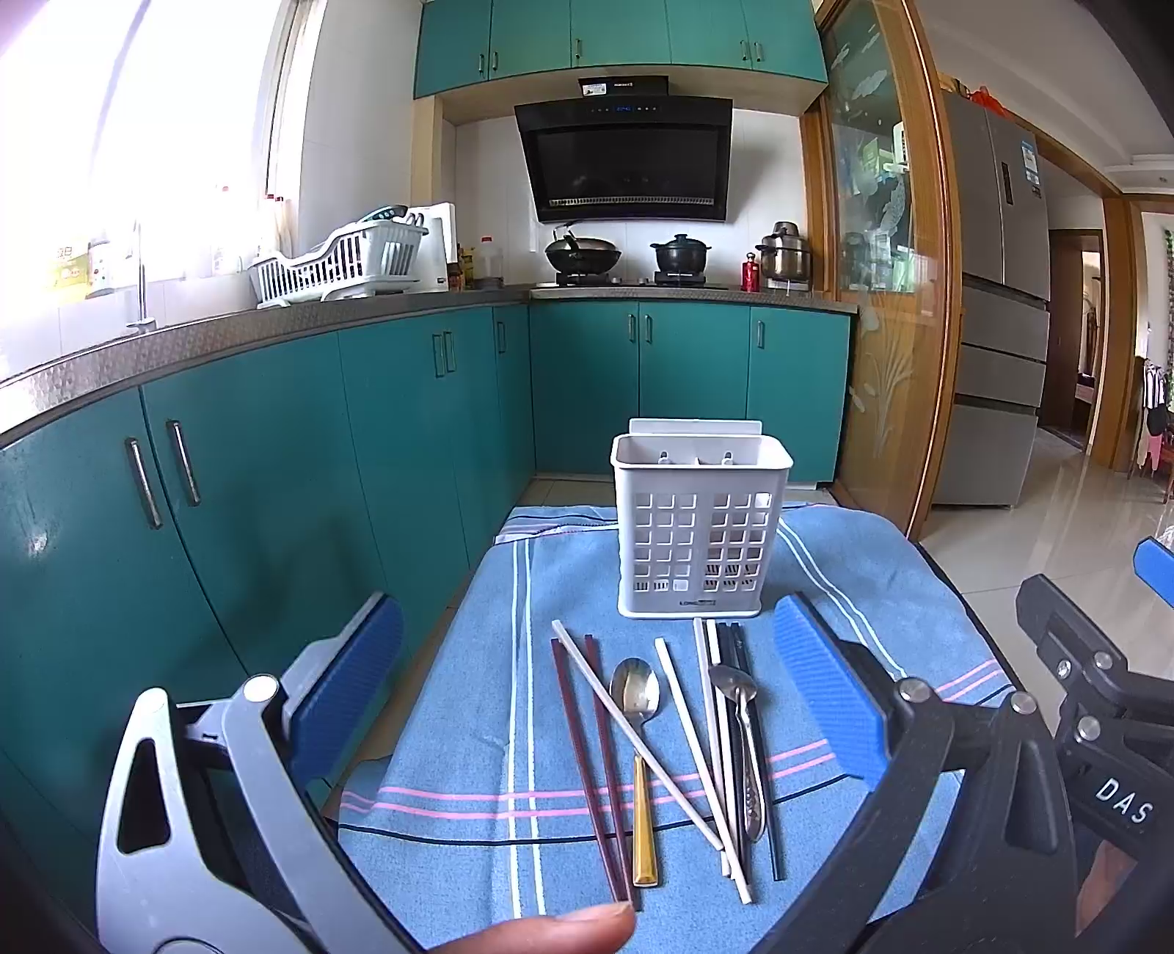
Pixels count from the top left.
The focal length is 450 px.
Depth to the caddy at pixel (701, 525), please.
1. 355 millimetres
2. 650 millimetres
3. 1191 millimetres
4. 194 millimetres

1. 355 millimetres

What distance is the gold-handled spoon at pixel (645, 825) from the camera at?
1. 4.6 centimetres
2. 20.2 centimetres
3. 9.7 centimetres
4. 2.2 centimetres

2. 20.2 centimetres

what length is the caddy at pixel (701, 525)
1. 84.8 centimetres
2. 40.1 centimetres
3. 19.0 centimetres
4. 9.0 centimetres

3. 19.0 centimetres

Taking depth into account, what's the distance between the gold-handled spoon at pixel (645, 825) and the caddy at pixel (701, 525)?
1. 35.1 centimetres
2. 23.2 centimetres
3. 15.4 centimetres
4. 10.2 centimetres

2. 23.2 centimetres

